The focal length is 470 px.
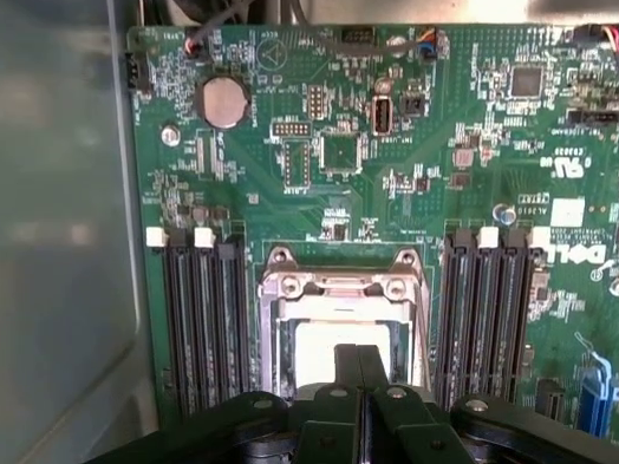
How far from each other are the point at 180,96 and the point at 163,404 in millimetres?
148

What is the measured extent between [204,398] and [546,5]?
0.756 ft

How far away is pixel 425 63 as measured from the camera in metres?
0.183

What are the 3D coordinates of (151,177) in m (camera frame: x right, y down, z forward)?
(-0.069, -0.024, 0.204)

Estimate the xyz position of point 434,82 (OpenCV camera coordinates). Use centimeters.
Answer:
(5.0, -6.0, 18.5)

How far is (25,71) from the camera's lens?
0.441ft

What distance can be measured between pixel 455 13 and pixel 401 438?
17.1 centimetres

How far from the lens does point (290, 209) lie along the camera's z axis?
202 millimetres

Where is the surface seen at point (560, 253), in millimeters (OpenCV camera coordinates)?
(108, 9, 197)

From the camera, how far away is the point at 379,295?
202 mm

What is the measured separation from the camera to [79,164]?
0.542 ft

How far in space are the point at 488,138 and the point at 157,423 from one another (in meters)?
0.207

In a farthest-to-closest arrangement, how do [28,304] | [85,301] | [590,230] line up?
[590,230] → [85,301] → [28,304]

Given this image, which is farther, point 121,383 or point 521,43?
point 121,383

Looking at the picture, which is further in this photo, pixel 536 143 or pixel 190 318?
pixel 190 318

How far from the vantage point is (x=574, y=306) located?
0.203 meters

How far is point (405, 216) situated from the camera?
0.199 m

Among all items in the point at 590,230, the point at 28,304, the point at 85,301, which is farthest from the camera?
the point at 590,230

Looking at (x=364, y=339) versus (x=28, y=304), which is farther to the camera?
(x=364, y=339)

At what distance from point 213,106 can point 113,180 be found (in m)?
0.050

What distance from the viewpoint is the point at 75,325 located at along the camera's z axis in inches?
6.48

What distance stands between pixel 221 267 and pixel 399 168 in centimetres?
8.9

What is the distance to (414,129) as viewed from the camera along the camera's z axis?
0.190 meters
